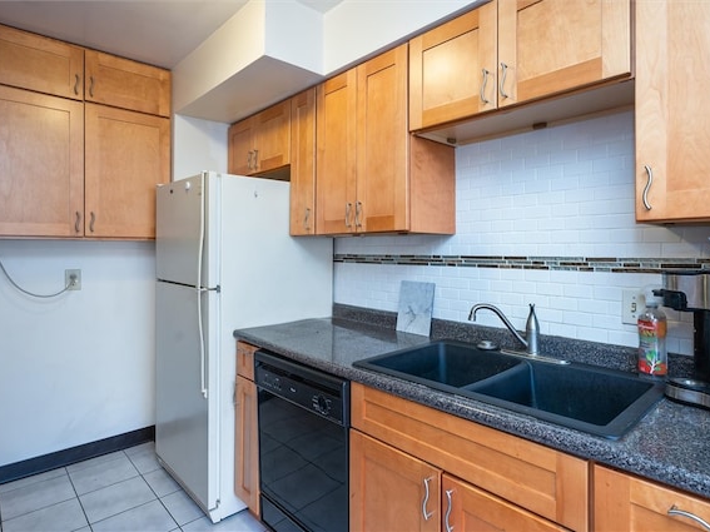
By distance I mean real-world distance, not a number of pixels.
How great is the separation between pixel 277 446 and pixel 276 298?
28.9 inches

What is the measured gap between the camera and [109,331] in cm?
266

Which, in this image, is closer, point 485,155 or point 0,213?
point 485,155

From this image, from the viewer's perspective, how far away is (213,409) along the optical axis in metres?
1.98

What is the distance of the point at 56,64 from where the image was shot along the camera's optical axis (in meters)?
2.26

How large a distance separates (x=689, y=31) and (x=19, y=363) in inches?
127

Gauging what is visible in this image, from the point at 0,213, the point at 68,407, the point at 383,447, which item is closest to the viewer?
the point at 383,447

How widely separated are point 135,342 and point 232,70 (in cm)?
181

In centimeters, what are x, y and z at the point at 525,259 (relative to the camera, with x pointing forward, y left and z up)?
(165, -68, 2)

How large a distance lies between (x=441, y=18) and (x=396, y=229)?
0.79m

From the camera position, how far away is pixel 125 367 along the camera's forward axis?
2724 mm

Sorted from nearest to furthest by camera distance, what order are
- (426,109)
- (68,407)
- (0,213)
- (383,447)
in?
(383,447), (426,109), (0,213), (68,407)

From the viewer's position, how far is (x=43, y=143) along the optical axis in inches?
87.7

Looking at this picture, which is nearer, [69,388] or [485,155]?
[485,155]

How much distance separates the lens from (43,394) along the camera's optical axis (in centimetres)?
246

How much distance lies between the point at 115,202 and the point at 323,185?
127cm

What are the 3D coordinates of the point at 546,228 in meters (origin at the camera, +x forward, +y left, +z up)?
(1.58, -0.73, 0.14)

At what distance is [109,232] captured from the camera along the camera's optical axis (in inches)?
95.0

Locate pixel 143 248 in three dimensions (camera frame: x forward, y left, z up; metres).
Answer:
(2.76, 1.37, 0.11)

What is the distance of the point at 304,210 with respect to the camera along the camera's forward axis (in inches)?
84.9

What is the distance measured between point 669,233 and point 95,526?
263cm

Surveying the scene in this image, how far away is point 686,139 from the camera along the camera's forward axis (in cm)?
100

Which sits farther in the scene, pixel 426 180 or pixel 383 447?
pixel 426 180
